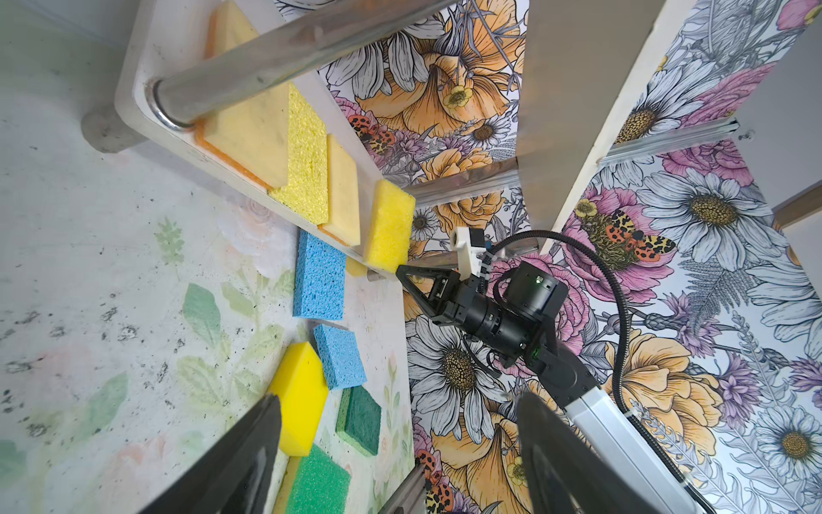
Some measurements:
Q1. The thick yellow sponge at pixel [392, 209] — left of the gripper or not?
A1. yes

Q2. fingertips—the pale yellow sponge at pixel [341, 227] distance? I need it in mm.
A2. 263

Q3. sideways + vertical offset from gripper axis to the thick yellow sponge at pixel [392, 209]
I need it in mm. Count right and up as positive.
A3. [-15, -62]

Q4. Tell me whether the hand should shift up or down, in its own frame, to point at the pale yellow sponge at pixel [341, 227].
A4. down

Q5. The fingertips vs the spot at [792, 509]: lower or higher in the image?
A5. higher

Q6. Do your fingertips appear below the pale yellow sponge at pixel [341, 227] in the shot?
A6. yes

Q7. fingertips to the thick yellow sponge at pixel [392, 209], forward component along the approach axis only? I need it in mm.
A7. 359

